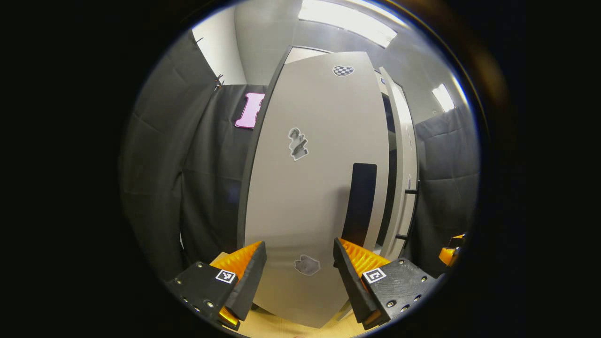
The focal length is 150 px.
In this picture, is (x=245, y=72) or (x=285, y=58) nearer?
(x=285, y=58)

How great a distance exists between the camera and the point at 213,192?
101.4 centimetres

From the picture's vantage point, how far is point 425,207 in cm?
83.6

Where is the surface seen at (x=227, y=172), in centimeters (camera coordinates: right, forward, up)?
(-54.6, 105.7, -1.0)

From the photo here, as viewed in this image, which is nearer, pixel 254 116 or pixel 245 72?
pixel 254 116

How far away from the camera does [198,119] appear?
90.1 cm

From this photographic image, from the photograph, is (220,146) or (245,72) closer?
(220,146)

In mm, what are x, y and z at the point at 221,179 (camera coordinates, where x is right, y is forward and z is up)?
(-598, 1040, -67)

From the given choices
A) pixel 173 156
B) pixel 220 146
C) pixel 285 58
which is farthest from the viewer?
pixel 220 146

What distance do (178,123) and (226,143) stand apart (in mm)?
443

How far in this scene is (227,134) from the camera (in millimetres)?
1067

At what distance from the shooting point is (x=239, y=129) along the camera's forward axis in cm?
109.3

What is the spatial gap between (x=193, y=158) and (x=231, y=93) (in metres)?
0.724

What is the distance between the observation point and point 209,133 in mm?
1008

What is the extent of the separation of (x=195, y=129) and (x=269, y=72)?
216.7 centimetres

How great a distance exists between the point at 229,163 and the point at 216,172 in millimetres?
139

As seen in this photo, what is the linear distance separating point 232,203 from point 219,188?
167mm

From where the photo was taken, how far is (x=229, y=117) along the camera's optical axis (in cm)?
106.4

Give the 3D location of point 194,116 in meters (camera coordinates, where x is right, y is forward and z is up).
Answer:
(-0.789, 0.849, 0.466)

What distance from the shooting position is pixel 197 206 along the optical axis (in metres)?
0.952

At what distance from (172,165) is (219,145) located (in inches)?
16.84

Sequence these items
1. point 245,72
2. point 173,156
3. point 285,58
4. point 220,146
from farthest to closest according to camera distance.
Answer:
point 245,72
point 220,146
point 173,156
point 285,58

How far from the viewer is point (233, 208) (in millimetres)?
1036
